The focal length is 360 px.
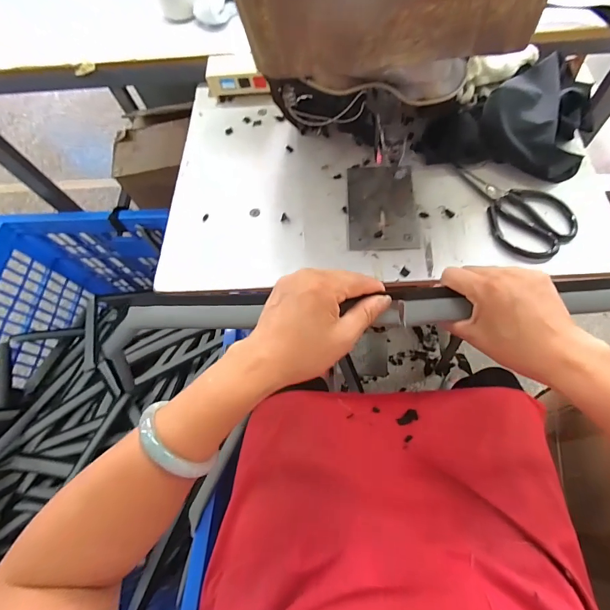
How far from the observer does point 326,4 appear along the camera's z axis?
23.3cm

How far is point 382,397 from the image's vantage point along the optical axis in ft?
1.968

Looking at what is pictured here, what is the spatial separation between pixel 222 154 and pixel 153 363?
59.6 cm

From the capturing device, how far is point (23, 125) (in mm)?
1665

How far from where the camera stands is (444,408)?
565mm

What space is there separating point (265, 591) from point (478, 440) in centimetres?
33.2

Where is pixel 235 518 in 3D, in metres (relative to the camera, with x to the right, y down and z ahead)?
(-0.085, 0.273, 0.490)

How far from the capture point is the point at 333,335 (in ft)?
0.902

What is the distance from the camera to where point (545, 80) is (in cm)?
45.2

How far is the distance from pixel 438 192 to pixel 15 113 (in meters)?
2.079

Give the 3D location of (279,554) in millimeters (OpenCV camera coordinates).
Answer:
(-24, 278, 426)

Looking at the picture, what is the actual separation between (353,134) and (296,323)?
39.3 centimetres

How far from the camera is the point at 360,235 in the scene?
18.30 inches

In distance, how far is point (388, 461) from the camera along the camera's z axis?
0.527 meters

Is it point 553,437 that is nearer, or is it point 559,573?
point 559,573

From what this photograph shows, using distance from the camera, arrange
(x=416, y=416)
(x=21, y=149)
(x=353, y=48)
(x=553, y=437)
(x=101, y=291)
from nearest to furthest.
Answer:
1. (x=353, y=48)
2. (x=416, y=416)
3. (x=553, y=437)
4. (x=101, y=291)
5. (x=21, y=149)

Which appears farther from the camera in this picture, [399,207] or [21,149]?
[21,149]

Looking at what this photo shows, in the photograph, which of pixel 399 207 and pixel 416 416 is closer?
pixel 399 207

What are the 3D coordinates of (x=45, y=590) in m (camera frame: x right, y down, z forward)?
(-0.159, 0.177, 0.252)

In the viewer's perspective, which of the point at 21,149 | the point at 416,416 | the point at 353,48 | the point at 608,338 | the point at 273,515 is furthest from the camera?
the point at 21,149

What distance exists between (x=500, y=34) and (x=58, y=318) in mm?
1210

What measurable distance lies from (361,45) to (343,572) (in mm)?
499

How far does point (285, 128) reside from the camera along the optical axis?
21.88 inches
